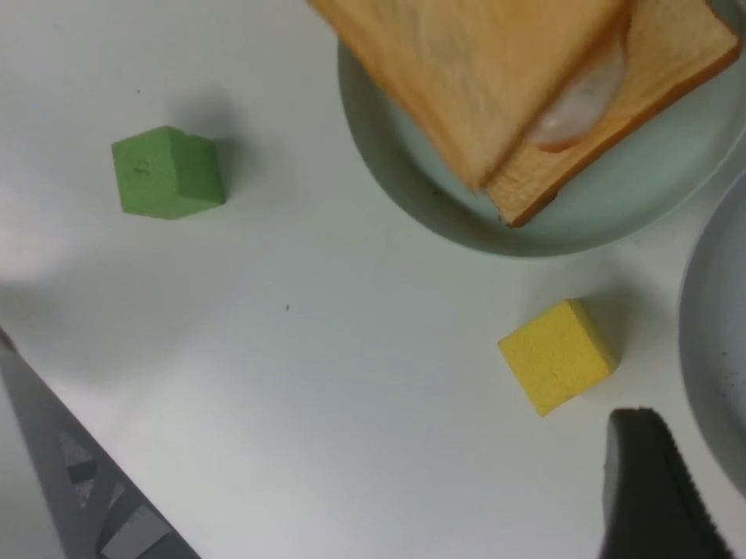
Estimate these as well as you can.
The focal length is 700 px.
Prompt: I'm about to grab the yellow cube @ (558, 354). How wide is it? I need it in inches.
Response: 1.5 inches

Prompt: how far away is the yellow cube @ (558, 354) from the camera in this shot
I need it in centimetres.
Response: 28.4 centimetres

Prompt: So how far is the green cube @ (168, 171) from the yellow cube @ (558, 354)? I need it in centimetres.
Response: 20.6 centimetres

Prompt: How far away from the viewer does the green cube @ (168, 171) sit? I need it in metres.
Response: 0.339 metres

